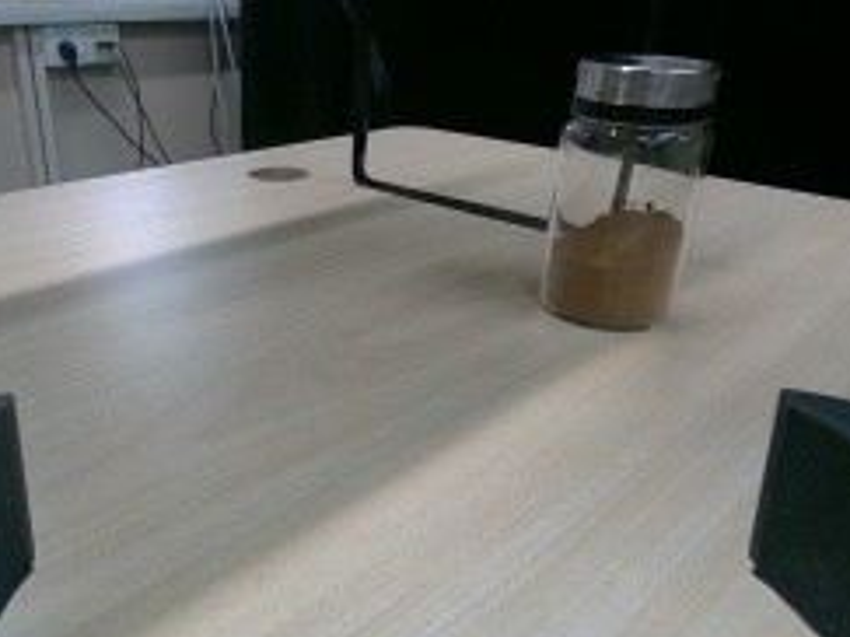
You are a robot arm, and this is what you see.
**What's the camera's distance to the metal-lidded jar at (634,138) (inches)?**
around 11.6 in

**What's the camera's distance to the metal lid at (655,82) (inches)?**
around 11.2 in

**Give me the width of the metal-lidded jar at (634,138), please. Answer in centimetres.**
around 5.6 cm

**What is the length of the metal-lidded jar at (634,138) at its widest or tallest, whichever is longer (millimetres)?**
around 108 mm

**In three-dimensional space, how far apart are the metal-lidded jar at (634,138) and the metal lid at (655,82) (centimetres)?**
around 2.1 cm

